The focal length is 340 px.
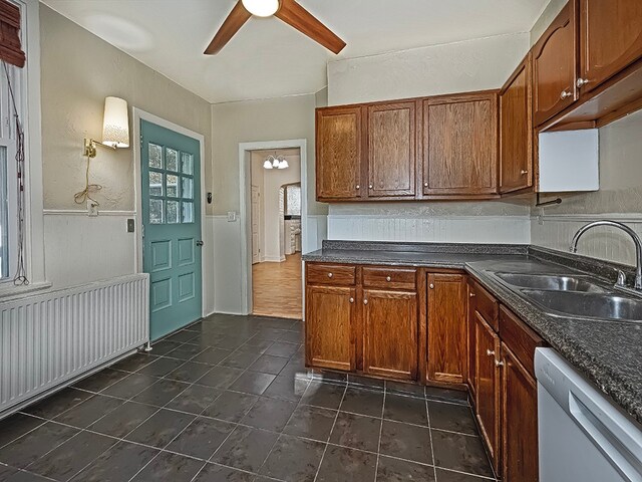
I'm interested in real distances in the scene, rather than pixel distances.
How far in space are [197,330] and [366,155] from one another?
252 cm

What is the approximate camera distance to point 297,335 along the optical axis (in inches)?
137

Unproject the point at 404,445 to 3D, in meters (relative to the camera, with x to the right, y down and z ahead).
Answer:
(0.44, 1.07, 1.79)

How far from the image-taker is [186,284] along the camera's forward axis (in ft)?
12.4

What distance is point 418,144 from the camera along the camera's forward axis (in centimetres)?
263

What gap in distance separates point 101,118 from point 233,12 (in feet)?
5.10

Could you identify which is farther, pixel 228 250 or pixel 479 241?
pixel 228 250

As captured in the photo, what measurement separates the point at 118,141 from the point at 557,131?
2971 millimetres

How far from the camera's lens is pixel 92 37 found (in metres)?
2.65

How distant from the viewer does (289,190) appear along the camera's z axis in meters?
10.5

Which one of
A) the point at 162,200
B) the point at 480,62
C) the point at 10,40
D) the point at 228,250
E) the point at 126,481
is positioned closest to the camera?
the point at 126,481

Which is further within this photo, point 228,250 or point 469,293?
point 228,250

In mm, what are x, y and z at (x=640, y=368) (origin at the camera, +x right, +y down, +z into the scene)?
(670, 266, 715)

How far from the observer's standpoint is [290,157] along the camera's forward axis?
28.7 feet

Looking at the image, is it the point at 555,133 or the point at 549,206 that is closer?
the point at 555,133

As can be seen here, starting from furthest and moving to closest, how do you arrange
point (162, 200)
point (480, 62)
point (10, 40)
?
point (162, 200), point (480, 62), point (10, 40)

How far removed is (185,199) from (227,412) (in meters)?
2.43

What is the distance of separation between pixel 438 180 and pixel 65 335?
2879mm

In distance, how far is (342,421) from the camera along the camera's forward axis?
2012 mm

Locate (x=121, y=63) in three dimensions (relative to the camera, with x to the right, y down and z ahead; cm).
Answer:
(-171, -152, 293)

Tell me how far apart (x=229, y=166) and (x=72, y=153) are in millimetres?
1893

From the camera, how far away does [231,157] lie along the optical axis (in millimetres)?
4215

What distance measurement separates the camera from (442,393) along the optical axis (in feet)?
7.59
